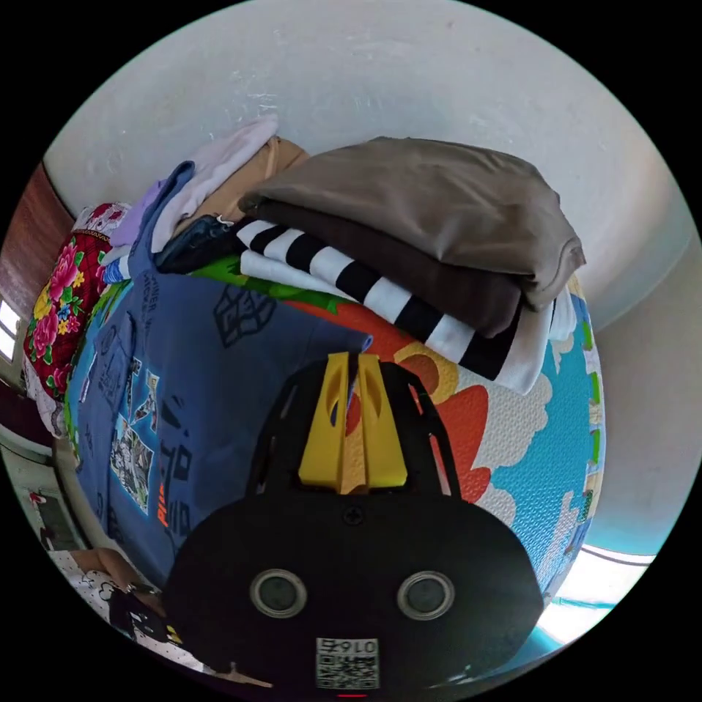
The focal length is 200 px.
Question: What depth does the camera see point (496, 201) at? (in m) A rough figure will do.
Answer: 0.13 metres

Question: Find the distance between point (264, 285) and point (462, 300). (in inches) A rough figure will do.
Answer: 9 inches

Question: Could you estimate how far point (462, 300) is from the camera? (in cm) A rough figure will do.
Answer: 14 centimetres

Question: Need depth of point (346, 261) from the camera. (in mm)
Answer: 175 millimetres

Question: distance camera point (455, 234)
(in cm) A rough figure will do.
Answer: 13 centimetres

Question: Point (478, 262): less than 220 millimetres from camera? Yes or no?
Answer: Yes

